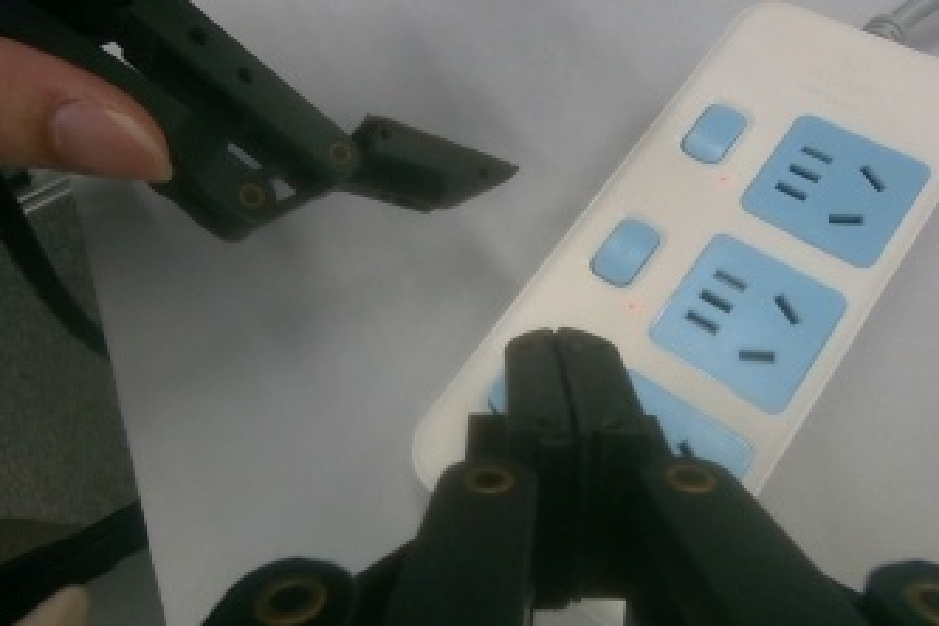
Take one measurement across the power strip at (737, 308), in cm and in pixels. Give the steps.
True size: about 6.9 cm
Opposite edges: (595, 199), (828, 377)
Size in pixels = sqrt((828 - 595)^2 + (377 - 199)^2) = 293 px
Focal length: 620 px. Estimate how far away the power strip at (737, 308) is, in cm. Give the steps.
Distance from the camera = focal length * true size / size in pixels = 620 * 6.9 / 293 = 14.6 cm
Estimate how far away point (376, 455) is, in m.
0.172
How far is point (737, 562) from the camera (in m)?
0.057
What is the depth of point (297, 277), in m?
0.196
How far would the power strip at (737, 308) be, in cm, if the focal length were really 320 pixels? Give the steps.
Distance from the camera = focal length * true size / size in pixels = 320 * 6.9 / 293 = 7.5 cm
